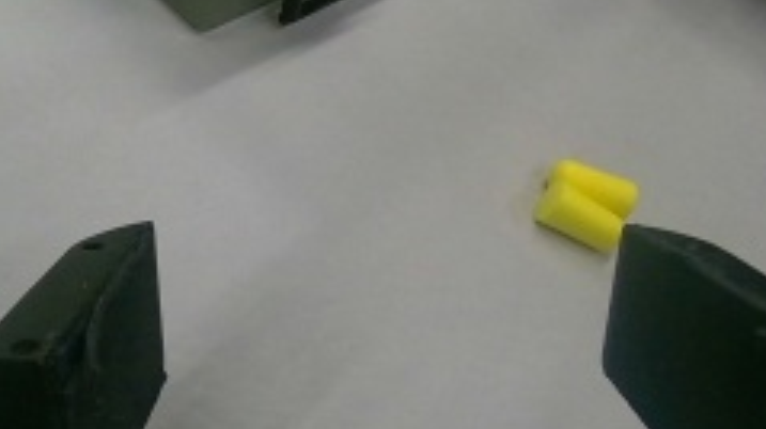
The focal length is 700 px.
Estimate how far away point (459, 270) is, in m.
0.178
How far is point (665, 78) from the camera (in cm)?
26.4
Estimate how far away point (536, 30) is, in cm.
24.9
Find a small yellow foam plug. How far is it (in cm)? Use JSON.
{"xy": [591, 196], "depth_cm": 19.8}
